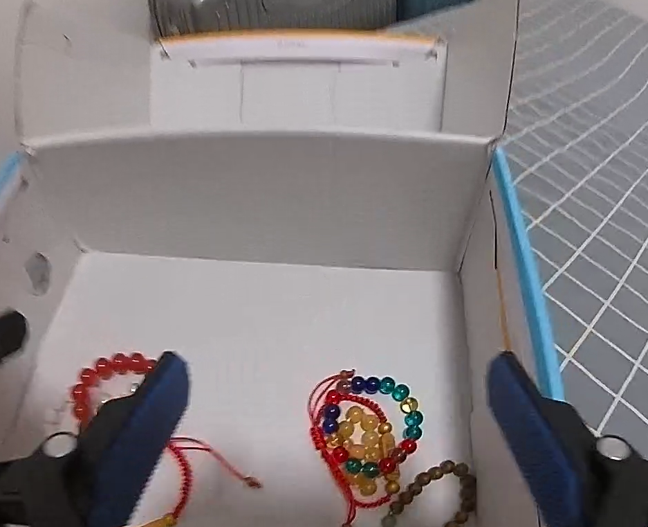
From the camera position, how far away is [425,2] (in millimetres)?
766

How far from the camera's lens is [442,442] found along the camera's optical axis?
0.775 feet

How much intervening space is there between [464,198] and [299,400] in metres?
0.17

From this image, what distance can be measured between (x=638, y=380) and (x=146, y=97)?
568 mm

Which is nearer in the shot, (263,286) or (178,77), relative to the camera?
(263,286)

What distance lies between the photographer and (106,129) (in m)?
0.38

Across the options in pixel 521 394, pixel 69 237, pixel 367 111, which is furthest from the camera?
pixel 367 111

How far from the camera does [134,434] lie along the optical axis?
81mm

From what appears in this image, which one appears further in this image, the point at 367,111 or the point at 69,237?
the point at 367,111

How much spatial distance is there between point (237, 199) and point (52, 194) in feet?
0.54

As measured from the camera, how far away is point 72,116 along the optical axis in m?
0.31

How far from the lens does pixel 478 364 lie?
9.47 inches

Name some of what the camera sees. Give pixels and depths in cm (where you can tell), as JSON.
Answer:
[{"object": "brown bead bracelet", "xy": [428, 516]}, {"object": "multicoloured bead bracelet", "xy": [366, 433]}, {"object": "open white cardboard box", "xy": [262, 198], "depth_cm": 27.9}]

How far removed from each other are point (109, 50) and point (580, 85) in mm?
680

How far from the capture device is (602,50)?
64.0cm

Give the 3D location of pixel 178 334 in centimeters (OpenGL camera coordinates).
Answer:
(-10.6, -5.2, -29.3)

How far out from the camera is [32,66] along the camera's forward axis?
0.25 m

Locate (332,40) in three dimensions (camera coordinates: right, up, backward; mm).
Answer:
(7, 244, -423)
